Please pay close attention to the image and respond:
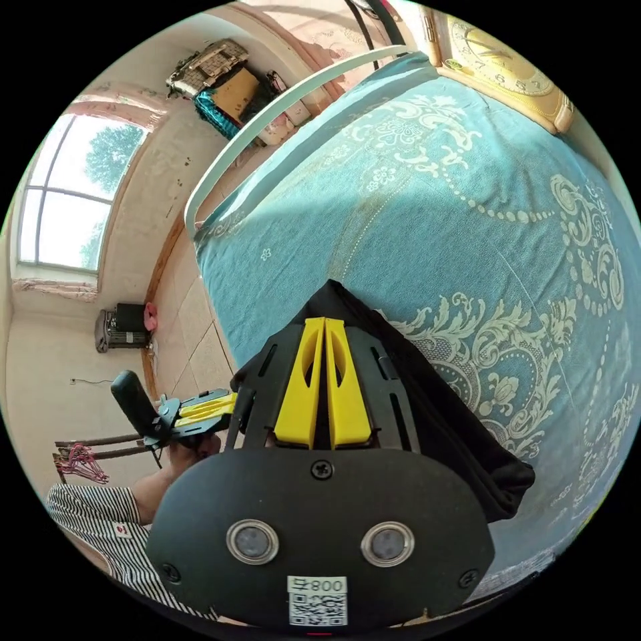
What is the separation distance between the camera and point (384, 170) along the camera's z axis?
0.241 m

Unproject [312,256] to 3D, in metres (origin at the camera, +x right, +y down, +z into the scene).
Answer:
(-0.012, -0.112, 0.297)

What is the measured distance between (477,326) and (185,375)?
95.33 inches

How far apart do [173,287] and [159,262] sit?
2.727 ft

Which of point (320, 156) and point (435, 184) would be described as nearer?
point (435, 184)

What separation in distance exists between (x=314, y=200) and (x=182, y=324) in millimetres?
2215

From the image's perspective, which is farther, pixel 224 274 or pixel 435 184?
pixel 224 274

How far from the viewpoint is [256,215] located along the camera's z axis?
367 millimetres

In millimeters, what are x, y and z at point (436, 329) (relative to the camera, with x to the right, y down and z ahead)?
(147, 6, 211)

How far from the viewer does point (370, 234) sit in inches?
9.99

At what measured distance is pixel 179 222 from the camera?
2077 millimetres

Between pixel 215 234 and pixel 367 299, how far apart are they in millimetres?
447

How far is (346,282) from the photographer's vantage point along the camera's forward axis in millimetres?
270

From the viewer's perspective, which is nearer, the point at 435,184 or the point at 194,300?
the point at 435,184

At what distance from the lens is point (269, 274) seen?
33.7 cm

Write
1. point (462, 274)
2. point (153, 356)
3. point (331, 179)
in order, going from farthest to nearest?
point (153, 356) > point (331, 179) > point (462, 274)

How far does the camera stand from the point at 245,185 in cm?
40.3

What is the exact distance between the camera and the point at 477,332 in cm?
18.5

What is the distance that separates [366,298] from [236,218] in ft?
1.262

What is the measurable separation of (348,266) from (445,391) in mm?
213

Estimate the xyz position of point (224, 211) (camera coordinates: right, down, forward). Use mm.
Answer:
(-268, -313, 427)

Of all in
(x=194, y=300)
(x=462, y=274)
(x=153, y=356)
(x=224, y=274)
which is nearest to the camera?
(x=462, y=274)

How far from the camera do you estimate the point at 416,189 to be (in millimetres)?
219
